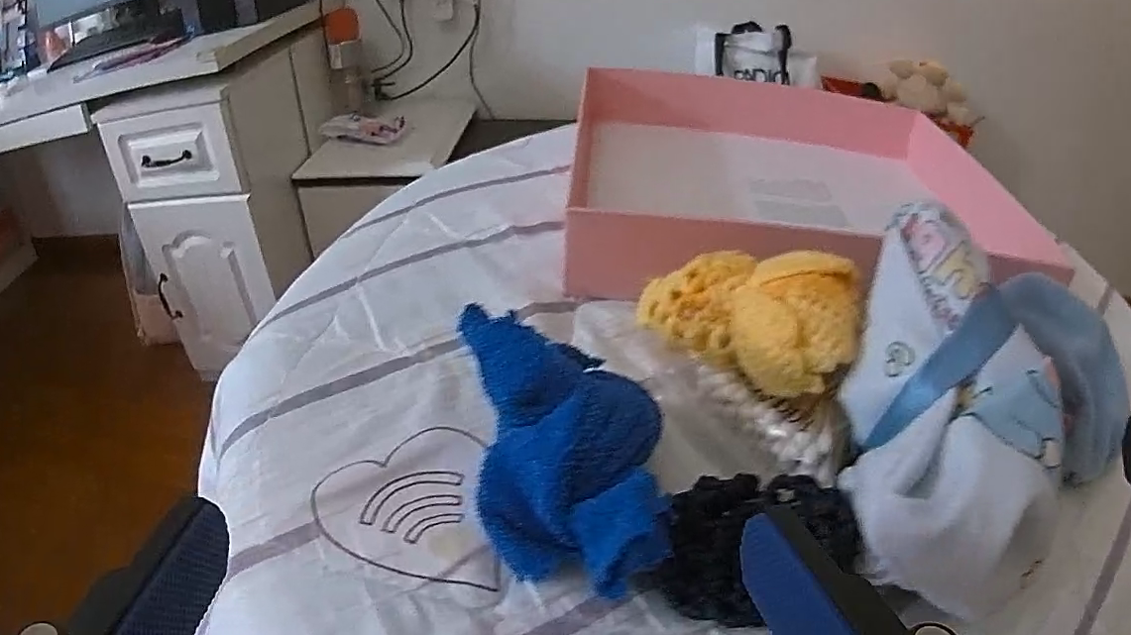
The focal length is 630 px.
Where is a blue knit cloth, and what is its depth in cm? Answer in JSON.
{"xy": [565, 489], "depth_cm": 18.8}
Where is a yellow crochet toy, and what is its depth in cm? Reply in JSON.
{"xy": [779, 320], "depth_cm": 21.7}
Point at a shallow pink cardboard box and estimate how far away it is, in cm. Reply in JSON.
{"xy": [686, 163], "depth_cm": 46.1}
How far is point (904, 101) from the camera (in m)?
1.40
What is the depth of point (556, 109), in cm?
179.7
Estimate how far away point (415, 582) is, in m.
0.20
